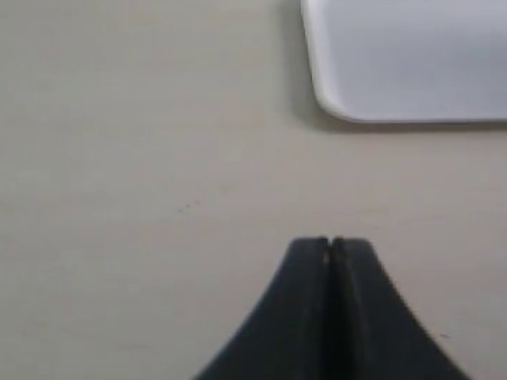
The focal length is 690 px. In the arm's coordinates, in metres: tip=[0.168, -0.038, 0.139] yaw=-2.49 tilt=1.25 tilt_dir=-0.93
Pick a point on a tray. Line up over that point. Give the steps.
Tray: pixel (487, 52)
Where the gripper would land: below the picture
Error right in the picture ≈ 0.122 m
Error up in the picture ≈ 0.355 m
Picture right, in the arm's axes = (cos(yaw), sin(yaw)) = (cos(-2.49), sin(-2.49)) = (-0.795, -0.606)
Picture up, in the arm's axes = (-sin(yaw), cos(yaw)) = (0.606, -0.795)
Move = error right × picture right + error up × picture up = 0.122 × (-0.795, -0.606) + 0.355 × (0.606, -0.795) = (0.118, -0.356) m
Target = tip + move = (0.168, -0.038) + (0.118, -0.356) = (0.286, -0.394) m
Length of the move = √(0.118² + (-0.356)²) = 0.375 m
Lined up to begin with (within 0.02 m)? 0.375 ≥ 0.02, so no
